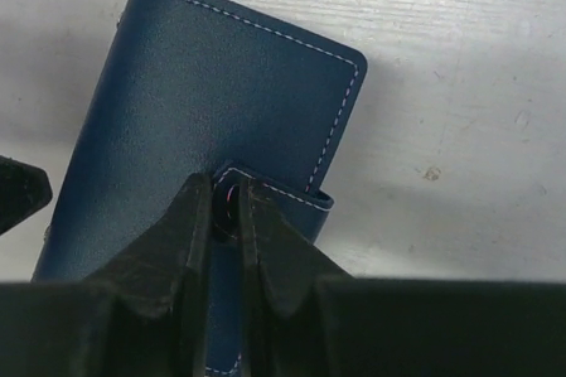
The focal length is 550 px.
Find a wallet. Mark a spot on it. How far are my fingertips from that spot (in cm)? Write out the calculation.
Where the fingertips would meet: pixel (224, 190), depth ≈ 14.9 cm
Wallet: pixel (226, 92), depth ≈ 15.0 cm
Forward = object depth - fingertip depth = 15.0 - 14.9 = 0.1 cm
Right of the fingertips ≈ 0.1 cm
Down from the fingertips ≈ -2.6 cm
Distance = √(forward² + right² + down²) = √(0.1² + 0.1² + (-2.6)²) = 2.6 cm
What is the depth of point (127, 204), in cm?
15.9
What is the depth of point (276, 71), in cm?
14.8
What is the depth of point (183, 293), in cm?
7.3
